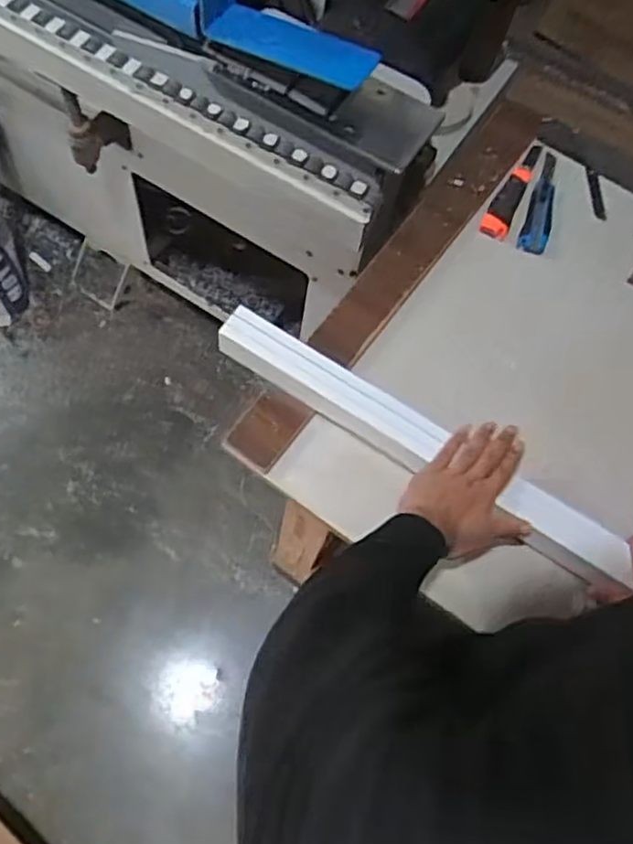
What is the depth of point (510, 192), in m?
0.97
